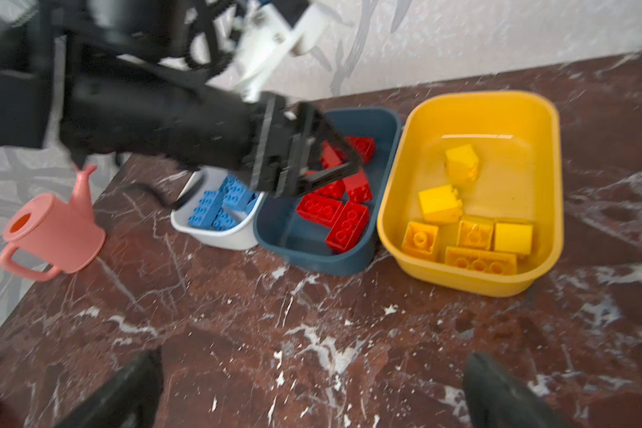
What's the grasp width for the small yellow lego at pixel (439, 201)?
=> 4.5 centimetres
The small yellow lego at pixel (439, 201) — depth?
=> 36.7 centimetres
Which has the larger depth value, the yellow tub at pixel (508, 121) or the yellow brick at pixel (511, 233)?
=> the yellow tub
